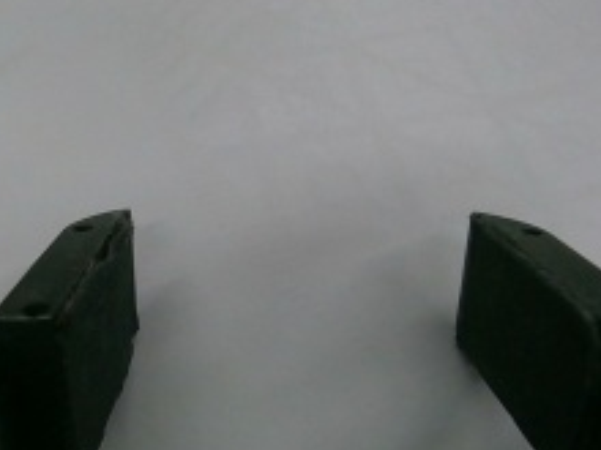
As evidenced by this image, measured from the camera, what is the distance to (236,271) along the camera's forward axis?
14.6 cm

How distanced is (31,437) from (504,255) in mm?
77

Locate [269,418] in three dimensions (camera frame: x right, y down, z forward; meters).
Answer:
(-0.007, 0.041, 0.124)

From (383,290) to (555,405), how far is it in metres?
0.072

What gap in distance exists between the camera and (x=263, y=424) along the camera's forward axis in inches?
4.86

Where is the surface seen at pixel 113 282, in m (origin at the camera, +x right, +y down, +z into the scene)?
(-0.029, 0.009, 0.088)

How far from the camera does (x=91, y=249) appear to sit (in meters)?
0.085

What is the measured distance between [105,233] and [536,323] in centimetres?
6.7

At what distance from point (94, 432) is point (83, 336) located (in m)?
0.014

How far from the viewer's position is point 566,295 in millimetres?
85

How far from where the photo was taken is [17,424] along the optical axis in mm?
67

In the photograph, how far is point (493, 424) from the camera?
131 mm

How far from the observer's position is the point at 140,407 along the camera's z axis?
0.319ft

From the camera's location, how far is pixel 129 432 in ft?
0.306

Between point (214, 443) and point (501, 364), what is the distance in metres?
0.057

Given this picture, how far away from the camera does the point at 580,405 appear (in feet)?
0.265

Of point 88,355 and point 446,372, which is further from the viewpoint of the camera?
point 446,372

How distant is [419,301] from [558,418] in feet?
0.239

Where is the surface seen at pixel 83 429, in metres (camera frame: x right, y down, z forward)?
(-0.027, 0.026, 0.072)
